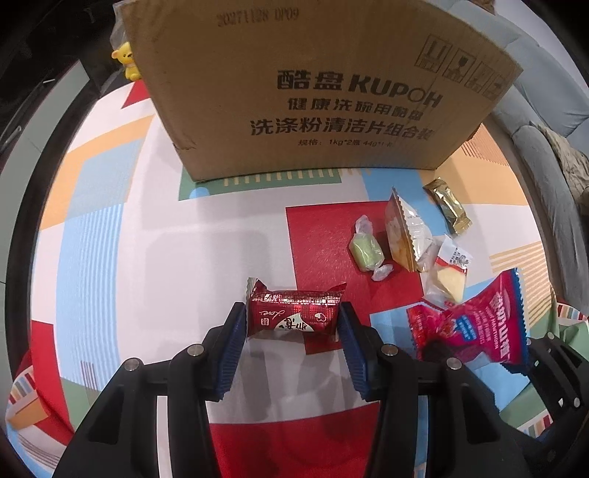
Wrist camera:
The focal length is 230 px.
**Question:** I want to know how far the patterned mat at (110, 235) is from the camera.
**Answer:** Around 6.0 inches

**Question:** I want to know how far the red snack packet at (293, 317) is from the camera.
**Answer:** Around 4.3 inches

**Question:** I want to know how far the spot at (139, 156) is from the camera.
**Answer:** Around 7.0 inches

